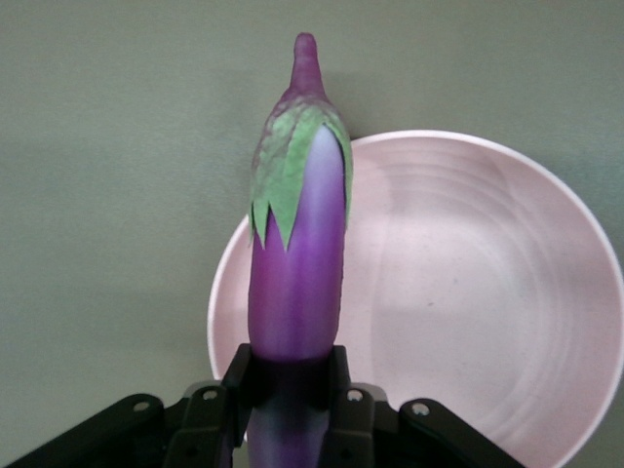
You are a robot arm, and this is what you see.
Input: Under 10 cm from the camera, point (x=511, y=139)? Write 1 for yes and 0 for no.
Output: 0
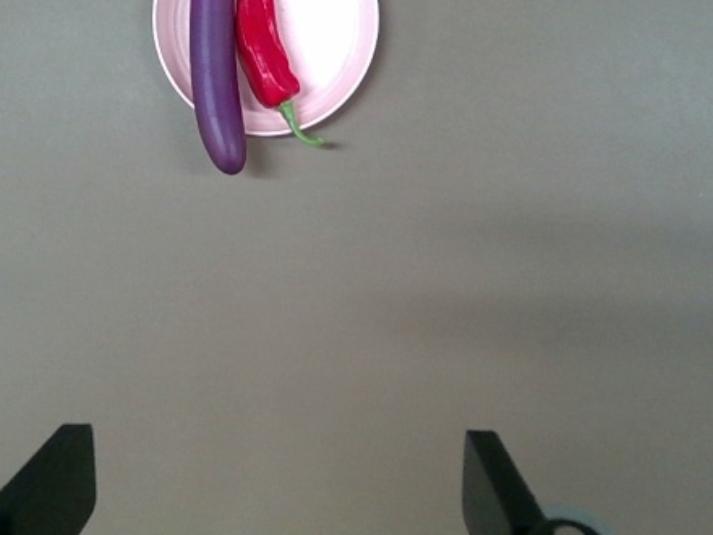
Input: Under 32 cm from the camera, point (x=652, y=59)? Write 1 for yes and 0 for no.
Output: 0
